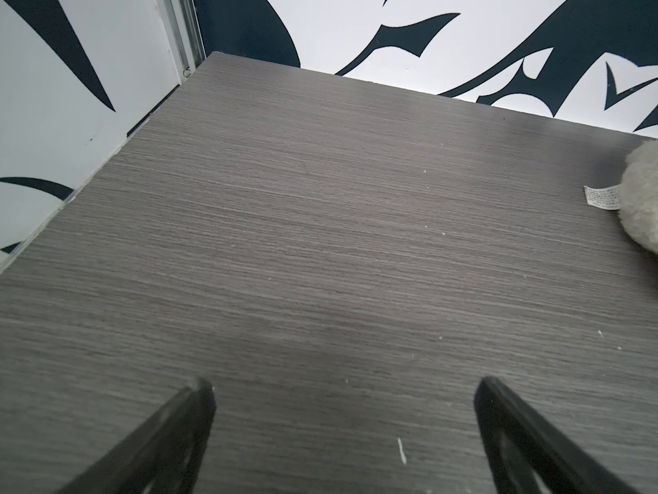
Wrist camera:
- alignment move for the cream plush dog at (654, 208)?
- 25.6 cm right and 0.7 cm up.
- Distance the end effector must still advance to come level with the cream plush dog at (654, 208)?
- The cream plush dog at (654, 208) is 14.7 cm ahead.
